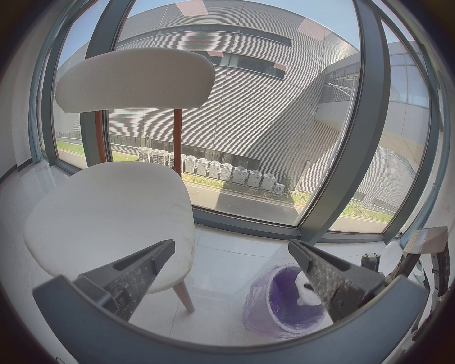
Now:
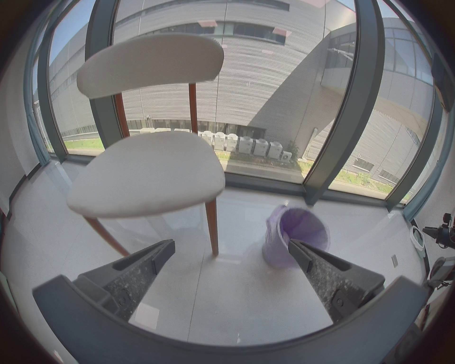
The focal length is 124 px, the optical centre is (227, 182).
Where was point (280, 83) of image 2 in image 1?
[276, 116]
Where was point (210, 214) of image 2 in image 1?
[175, 287]
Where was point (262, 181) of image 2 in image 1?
[253, 224]
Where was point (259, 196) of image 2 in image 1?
[248, 240]
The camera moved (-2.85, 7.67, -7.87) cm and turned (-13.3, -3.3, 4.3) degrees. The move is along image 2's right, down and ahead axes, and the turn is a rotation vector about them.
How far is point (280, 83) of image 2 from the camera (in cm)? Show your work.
Match in image 1: (276, 116)
Lens distortion: too large to triangulate
Depth by eye ≈ 47.2 cm
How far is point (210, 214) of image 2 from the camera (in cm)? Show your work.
Match in image 1: (175, 287)
Lens distortion: too large to triangulate
Depth by eye ≈ 29.8 cm
